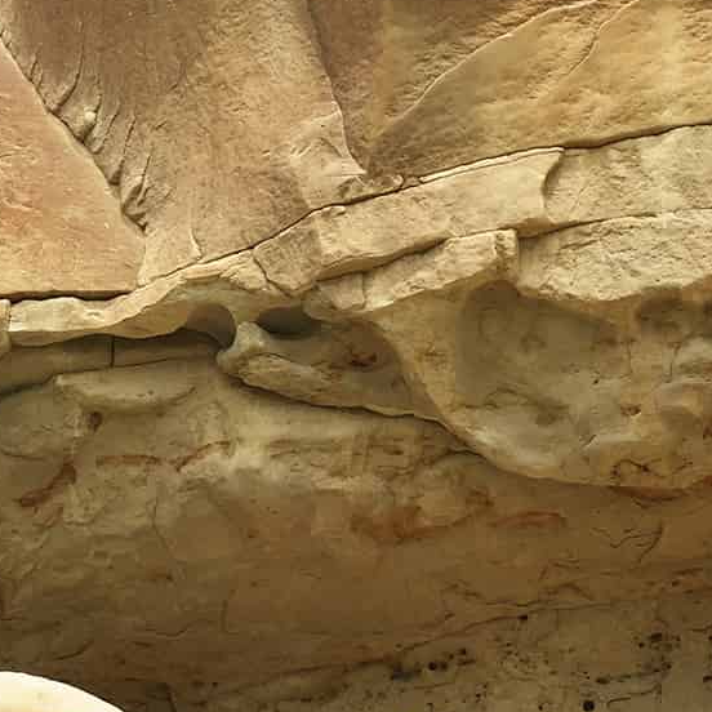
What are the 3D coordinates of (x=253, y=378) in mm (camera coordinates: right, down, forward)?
(-195, 43, 3938)

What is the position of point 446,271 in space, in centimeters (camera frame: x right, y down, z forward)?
(16, -15, 367)

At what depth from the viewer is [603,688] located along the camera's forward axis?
13.7ft

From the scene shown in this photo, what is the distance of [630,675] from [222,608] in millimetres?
837

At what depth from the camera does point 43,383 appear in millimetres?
4059

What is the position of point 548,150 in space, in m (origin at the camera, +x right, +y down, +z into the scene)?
(0.34, -0.36, 3.73)

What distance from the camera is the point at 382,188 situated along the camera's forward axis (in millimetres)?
3779

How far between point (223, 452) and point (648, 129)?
1.00 meters

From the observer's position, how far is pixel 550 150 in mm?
3734

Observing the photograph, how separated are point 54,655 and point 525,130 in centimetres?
154

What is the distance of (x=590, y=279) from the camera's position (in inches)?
144

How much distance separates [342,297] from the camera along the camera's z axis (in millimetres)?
3761

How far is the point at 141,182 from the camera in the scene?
417 cm

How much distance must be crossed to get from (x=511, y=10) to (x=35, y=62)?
3.79 ft

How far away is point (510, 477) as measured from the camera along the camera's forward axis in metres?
3.94

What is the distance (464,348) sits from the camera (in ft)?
12.5

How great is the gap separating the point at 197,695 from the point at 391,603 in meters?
0.53

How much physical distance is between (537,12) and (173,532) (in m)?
1.23
